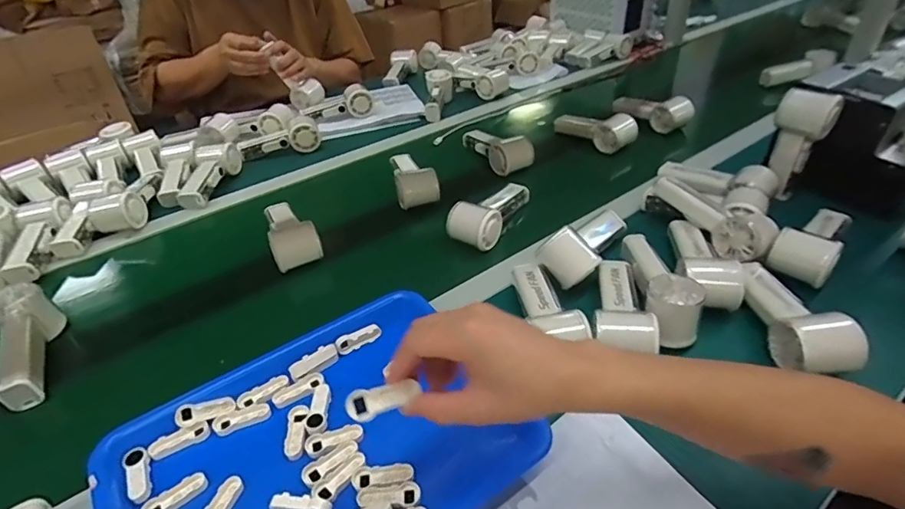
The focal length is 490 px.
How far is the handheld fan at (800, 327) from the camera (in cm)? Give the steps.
Endpoints: (744, 287), (868, 358)
True size ≈ 14.6 cm
Apparent size = √((868 - 744)² + (358 - 287)²) = 143 px
Depth = focal length × true size / apparent size = 490 × 14.6 / 143 = 50.0 cm
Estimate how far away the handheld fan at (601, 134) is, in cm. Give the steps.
Endpoints: (554, 131), (638, 129)
True size ≈ 15.6 cm
Apparent size = √((638 - 554)² + (131 - 129)²) = 84 px
Depth = focal length × true size / apparent size = 490 × 15.6 / 84 = 91.0 cm
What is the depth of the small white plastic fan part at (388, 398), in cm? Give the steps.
Endpoints: (346, 410), (422, 391)
True size ≈ 5.5 cm
Apparent size = √((422 - 346)² + (410 - 391)²) = 78 px
Depth = focal length × true size / apparent size = 490 × 5.5 / 78 = 34.6 cm
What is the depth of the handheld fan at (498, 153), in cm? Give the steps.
Endpoints: (462, 143), (534, 152)
True size ≈ 12.7 cm
Apparent size = √((534 - 462)² + (152 - 143)²) = 73 px
Depth = focal length × true size / apparent size = 490 × 12.7 / 73 = 85.2 cm
